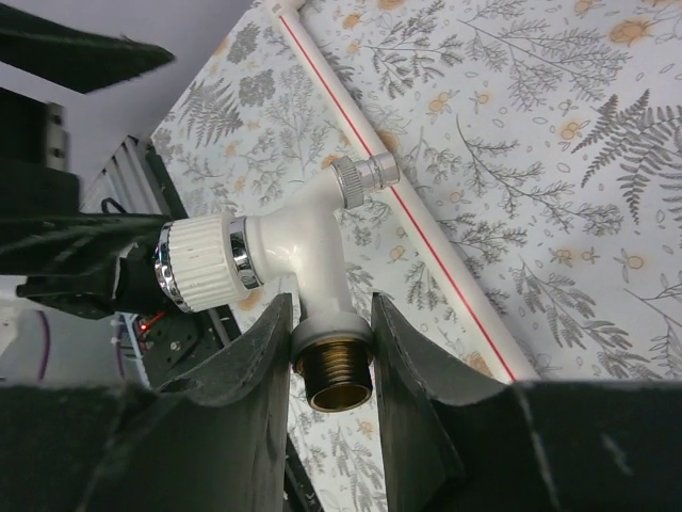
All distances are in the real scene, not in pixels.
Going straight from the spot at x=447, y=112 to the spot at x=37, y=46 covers 29.7 cm.
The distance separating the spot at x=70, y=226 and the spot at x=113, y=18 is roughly 51.9 cm.
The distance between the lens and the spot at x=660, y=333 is 25.3 cm.
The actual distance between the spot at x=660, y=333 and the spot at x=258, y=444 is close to 27.1 cm.
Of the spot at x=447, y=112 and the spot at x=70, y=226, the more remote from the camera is the spot at x=447, y=112.
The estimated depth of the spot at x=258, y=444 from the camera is 8.7 cm.
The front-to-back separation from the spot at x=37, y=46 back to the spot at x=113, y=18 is 36.5 cm.
